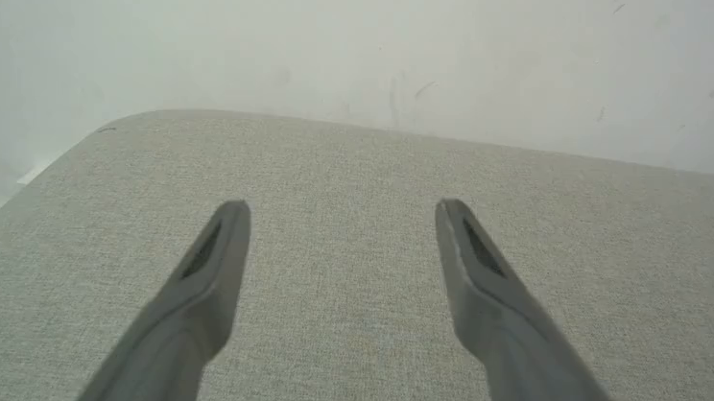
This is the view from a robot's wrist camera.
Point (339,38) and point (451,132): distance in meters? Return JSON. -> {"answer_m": 0.194}
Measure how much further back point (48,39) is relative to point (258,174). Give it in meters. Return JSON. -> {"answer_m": 0.215}
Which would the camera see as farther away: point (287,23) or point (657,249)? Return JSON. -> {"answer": "point (287,23)"}
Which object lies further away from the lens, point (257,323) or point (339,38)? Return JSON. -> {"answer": "point (339,38)"}
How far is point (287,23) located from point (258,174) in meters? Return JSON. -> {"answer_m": 0.266}
